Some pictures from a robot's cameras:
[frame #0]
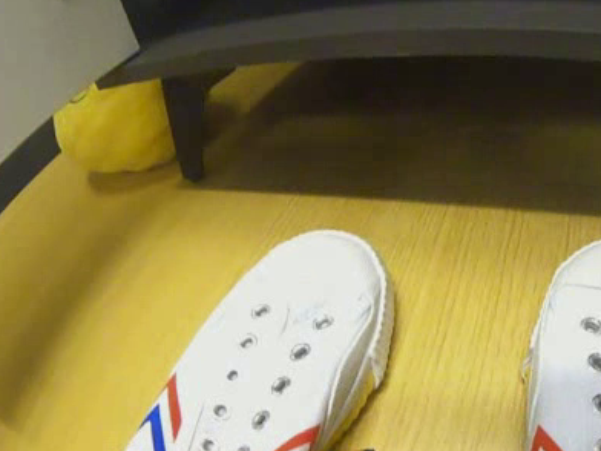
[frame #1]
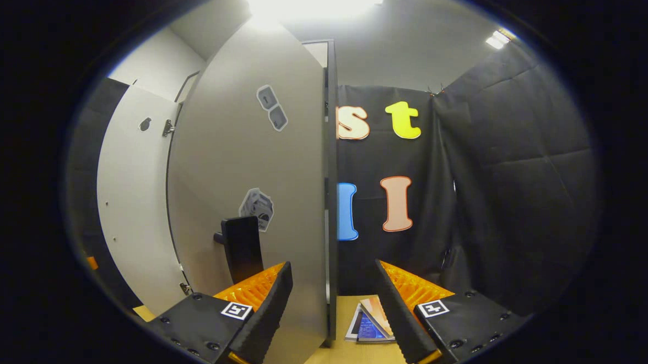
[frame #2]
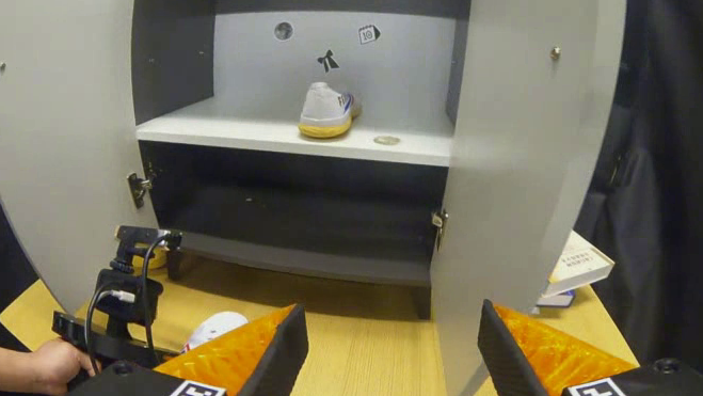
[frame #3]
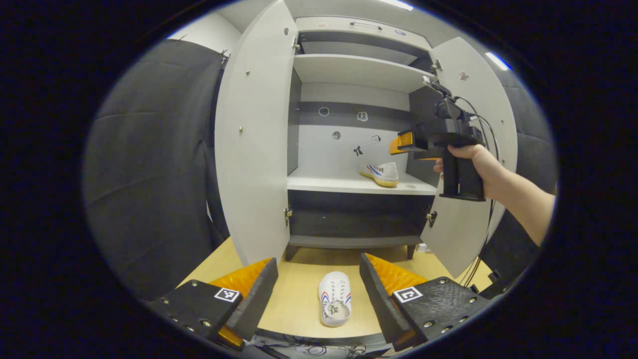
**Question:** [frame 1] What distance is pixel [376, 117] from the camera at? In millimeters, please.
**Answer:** Somewhere near 890 mm.

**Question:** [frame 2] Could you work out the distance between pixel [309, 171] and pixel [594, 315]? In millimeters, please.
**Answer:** 677 mm or so.

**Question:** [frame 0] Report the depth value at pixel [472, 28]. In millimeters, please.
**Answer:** Roughly 174 mm from the viewpoint.

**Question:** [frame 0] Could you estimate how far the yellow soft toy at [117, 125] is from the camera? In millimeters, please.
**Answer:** About 353 mm.

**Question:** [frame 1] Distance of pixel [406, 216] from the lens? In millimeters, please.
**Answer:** 797 mm.

